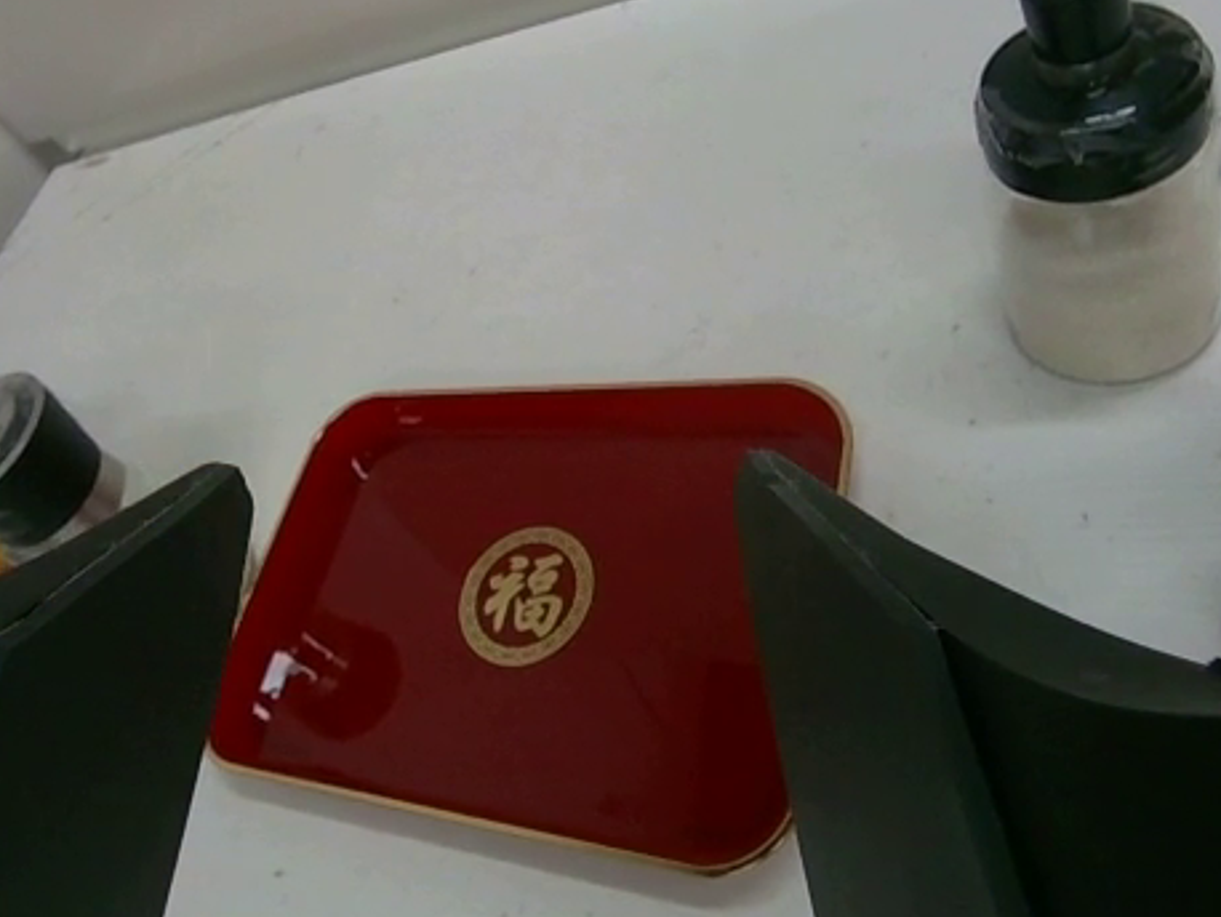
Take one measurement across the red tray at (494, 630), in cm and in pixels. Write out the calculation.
Real size ≈ 16.5 cm
Opposite edges: (489, 826), (583, 391)
Apparent size = √((583 - 489)² + (826 - 391)²) = 445 px
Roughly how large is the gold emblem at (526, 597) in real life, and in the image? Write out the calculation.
Real size ≈ 5.4 cm
Opposite edges: (526, 529), (526, 665)
Apparent size = 665 - 529 = 136 px
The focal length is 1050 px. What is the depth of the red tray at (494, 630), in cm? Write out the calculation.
Distance = focal length × real size / apparent size = 1050 × 16.5 / 445 = 38.9 cm
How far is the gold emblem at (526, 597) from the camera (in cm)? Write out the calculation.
Distance = focal length × real size / apparent size = 1050 × 5.4 / 136 = 41.7 cm
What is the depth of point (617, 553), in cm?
38.5
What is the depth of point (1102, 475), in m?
0.324
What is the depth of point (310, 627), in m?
0.429
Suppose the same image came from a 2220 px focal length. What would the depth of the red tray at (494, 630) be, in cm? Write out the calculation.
Distance = focal length × real size / apparent size = 2220 × 16.5 / 445 = 82.3 cm
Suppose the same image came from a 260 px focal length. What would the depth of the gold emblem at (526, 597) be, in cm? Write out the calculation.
Distance = focal length × real size / apparent size = 260 × 5.4 / 136 = 10.3 cm
